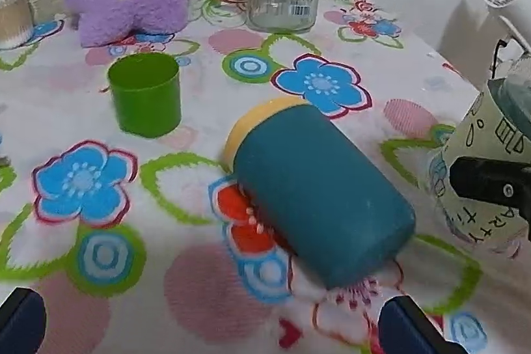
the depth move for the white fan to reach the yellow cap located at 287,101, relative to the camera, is closer
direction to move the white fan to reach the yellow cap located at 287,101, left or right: left
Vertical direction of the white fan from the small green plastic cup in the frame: up
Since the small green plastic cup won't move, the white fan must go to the left in the image to meet it.
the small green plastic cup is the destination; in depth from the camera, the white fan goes closer
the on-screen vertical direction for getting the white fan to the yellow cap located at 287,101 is down
